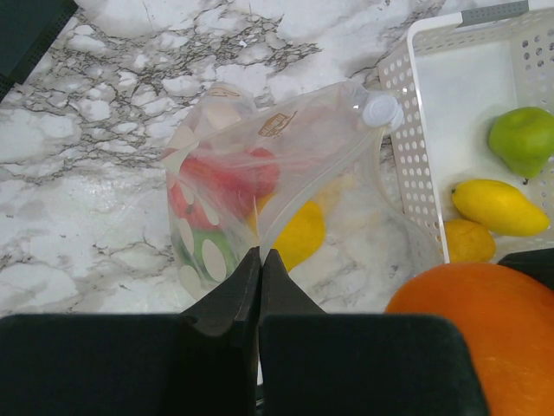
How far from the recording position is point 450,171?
43.9 cm

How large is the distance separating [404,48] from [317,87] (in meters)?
0.104

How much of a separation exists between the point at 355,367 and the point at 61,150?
1.347 ft

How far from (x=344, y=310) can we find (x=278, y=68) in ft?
1.004

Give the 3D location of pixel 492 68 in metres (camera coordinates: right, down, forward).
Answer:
(0.277, -0.188, 0.437)

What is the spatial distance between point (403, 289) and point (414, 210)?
293 millimetres

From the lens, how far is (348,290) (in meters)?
0.432

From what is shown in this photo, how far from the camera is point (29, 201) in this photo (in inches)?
13.94

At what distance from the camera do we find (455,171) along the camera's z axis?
441mm

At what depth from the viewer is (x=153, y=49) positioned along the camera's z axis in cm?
36.3

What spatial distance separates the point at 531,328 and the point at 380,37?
39.6 centimetres

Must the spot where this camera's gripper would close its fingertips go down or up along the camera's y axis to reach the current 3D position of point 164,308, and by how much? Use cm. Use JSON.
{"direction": "down", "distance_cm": 9.3}

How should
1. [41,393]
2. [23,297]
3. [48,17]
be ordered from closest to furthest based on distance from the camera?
[41,393] < [48,17] < [23,297]

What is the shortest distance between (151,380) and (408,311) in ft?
0.373

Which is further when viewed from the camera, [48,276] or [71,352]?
[48,276]

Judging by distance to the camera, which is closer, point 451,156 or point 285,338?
point 285,338

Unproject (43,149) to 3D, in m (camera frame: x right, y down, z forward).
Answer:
(-0.248, -0.066, 0.352)

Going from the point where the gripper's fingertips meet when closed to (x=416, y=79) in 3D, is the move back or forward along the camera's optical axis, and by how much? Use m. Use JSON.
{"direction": "forward", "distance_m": 0.185}

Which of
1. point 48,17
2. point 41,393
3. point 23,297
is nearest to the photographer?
point 41,393

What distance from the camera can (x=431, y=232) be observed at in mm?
376

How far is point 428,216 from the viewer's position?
1.227ft

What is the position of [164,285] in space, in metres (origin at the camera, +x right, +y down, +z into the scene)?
(-0.133, 0.084, 0.388)

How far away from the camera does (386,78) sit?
39.3 centimetres

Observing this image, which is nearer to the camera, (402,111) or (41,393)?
(41,393)

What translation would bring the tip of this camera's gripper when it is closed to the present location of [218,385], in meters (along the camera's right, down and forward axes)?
(-0.003, 0.010, -0.094)

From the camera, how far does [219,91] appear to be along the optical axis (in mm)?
375

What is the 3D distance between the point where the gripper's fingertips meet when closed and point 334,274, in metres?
0.294
